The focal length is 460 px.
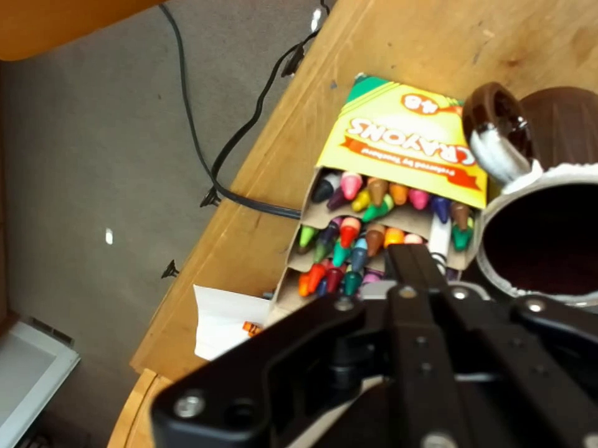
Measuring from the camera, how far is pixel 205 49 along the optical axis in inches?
46.15

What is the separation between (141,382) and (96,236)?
144.8cm

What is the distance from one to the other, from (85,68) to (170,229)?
625 millimetres

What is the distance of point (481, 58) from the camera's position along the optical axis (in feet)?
0.742

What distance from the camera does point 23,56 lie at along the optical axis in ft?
1.019

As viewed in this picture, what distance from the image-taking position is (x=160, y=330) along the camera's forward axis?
0.557 meters

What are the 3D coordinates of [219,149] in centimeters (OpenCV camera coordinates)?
(-23.6, -22.3, 138.3)

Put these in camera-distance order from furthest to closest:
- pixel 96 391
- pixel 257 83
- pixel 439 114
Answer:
pixel 96 391 → pixel 257 83 → pixel 439 114

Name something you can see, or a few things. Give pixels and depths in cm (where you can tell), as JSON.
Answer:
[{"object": "brown mug", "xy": [580, 130], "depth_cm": 17.9}, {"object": "cord", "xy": [265, 208]}, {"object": "open crayon box", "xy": [418, 143], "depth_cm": 21.0}]

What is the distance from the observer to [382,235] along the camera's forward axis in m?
0.202

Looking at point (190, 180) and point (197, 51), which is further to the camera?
point (190, 180)

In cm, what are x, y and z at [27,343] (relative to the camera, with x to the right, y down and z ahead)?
(-167.8, 74.1, 292.7)

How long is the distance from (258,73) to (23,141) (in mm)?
989

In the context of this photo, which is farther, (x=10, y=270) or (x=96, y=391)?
(x=96, y=391)

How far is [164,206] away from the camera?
5.437 feet

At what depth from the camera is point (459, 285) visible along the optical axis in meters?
0.129

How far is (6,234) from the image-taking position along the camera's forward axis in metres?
2.161

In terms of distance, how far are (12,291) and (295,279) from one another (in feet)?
9.355
